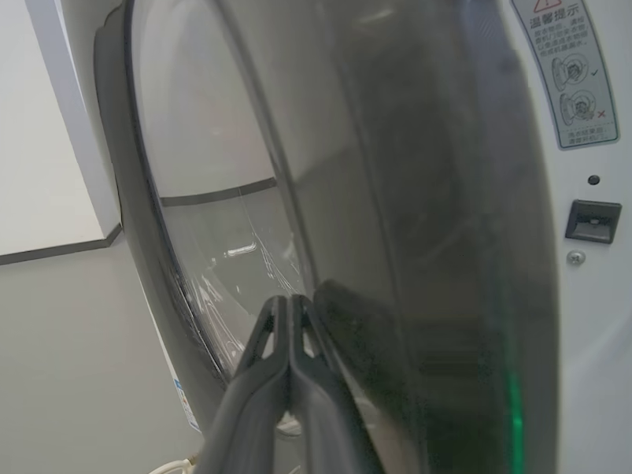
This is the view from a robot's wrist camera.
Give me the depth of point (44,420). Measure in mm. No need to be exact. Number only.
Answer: 675
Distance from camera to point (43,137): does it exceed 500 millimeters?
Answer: yep
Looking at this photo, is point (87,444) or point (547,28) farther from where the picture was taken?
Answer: point (87,444)
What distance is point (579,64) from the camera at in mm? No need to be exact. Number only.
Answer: 183
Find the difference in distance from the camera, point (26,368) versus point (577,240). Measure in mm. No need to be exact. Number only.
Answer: 602
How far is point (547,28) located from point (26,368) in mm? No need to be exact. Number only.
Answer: 1071
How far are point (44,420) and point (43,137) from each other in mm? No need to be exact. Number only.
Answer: 1001
